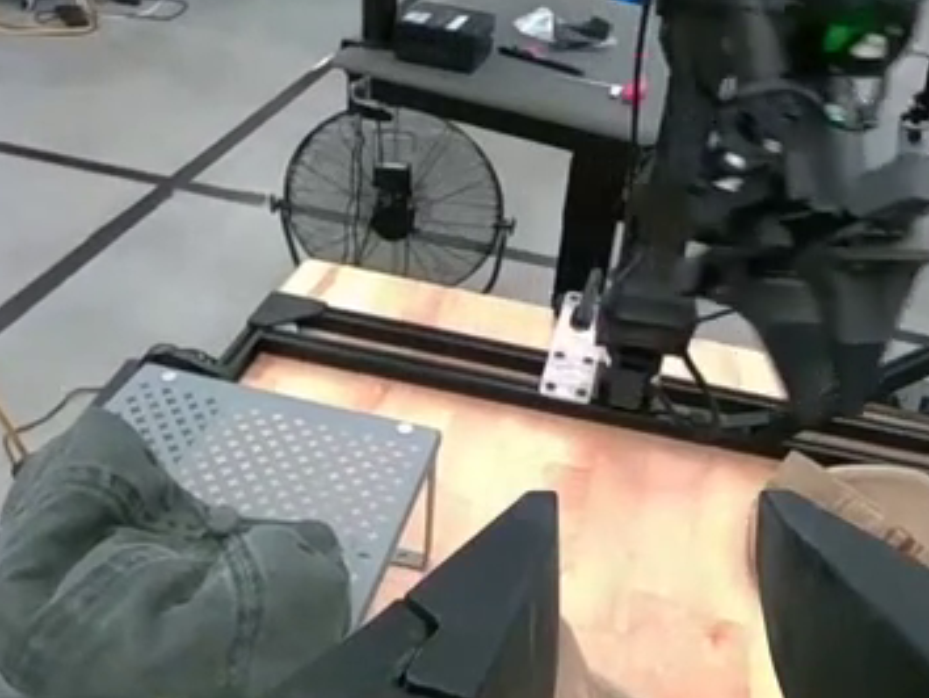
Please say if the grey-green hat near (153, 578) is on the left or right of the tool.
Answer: Pretty sure it's left.
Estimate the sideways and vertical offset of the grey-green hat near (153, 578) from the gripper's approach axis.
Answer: Move the gripper 19.8 cm left and 15.9 cm down.
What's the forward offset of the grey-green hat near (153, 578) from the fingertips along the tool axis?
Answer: The grey-green hat near (153, 578): 22.3 cm.
